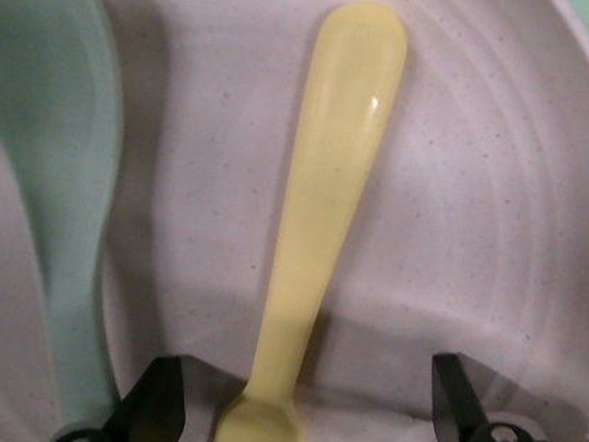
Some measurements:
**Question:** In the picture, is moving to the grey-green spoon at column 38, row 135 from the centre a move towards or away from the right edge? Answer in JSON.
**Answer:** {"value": "away from"}

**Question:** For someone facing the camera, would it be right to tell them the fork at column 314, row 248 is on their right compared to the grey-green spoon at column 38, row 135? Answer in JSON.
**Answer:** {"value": "no"}

